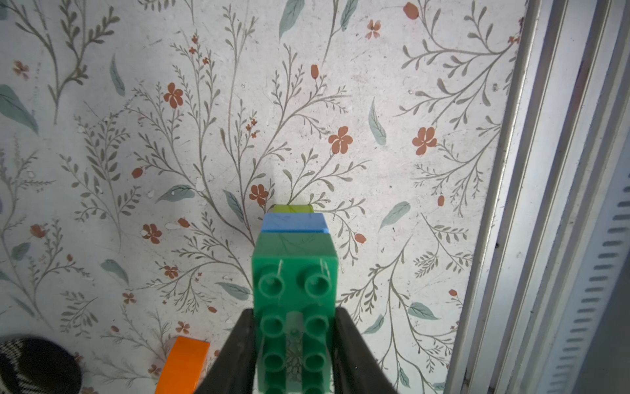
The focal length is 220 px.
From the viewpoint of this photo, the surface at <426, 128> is 159 millimetres away.
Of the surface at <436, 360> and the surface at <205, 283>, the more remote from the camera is the surface at <436, 360>.
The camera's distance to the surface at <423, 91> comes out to 152 millimetres.
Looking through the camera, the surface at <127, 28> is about 138 millimetres away.
